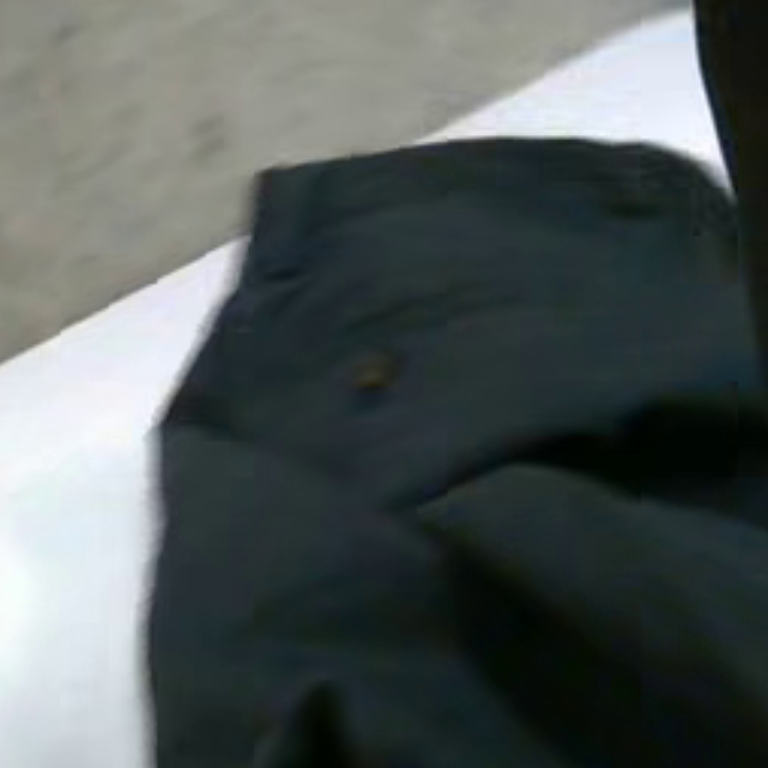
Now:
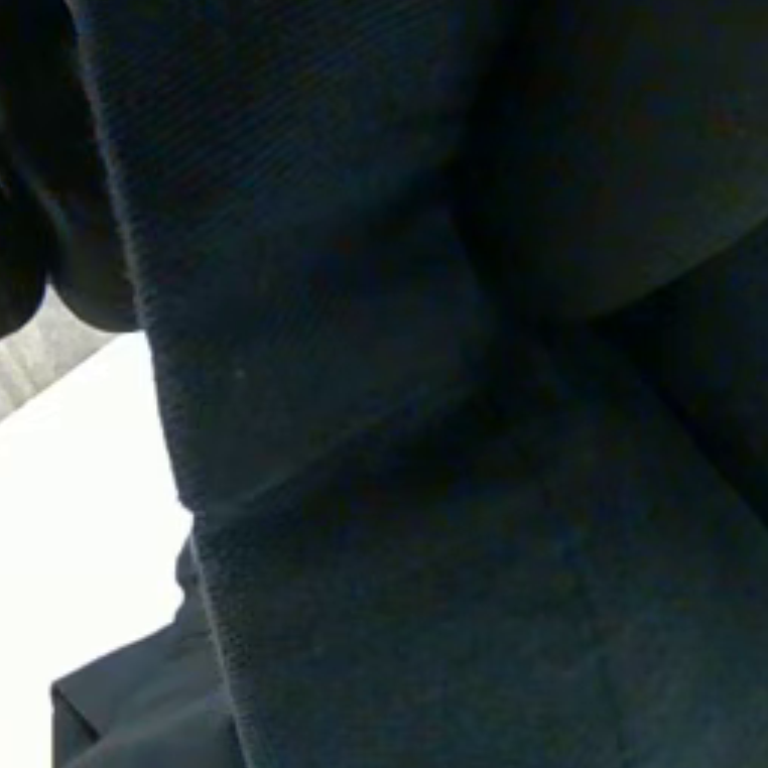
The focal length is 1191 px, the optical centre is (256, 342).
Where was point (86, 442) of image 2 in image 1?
[20, 428]
